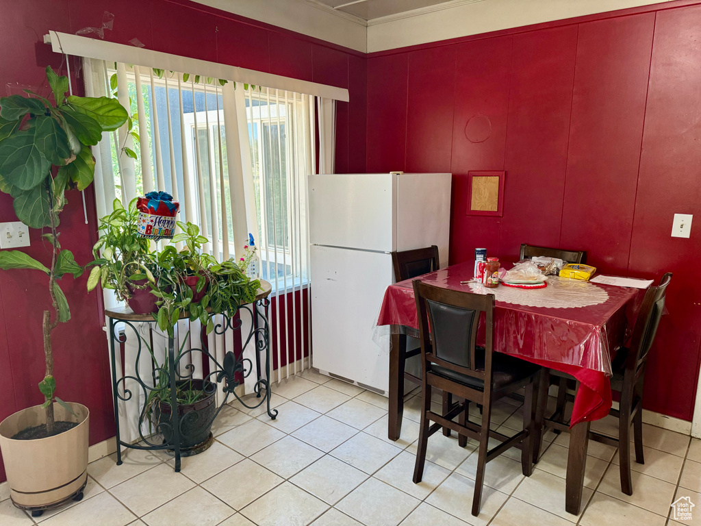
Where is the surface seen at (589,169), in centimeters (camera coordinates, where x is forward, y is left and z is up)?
(288, -143, 56)

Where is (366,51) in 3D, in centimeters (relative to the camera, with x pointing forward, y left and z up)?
(376, -13, 165)

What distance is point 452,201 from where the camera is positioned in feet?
11.4

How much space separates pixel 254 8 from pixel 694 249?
112 inches

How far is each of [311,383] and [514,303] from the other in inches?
69.0

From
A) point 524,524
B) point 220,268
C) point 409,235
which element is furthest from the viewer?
point 409,235

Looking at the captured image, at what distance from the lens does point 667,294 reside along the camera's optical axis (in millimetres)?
2730

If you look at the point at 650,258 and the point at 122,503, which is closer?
the point at 122,503

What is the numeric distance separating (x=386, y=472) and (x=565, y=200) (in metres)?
1.93

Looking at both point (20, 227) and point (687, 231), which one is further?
point (687, 231)

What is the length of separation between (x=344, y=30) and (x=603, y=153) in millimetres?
1979

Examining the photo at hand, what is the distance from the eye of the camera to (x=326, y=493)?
2252 mm

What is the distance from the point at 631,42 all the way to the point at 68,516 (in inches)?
144

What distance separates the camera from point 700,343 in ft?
8.80

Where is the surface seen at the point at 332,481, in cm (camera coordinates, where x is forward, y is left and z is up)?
(234, 9, -106)

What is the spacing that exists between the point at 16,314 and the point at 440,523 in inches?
82.4

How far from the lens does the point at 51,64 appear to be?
215 cm

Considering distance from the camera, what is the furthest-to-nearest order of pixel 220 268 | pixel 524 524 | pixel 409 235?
pixel 409 235 > pixel 220 268 > pixel 524 524

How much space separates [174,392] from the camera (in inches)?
91.3

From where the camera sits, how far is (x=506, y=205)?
3.22 metres

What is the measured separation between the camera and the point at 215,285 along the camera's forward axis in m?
2.38

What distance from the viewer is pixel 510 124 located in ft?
10.3

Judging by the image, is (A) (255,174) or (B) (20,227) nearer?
(B) (20,227)
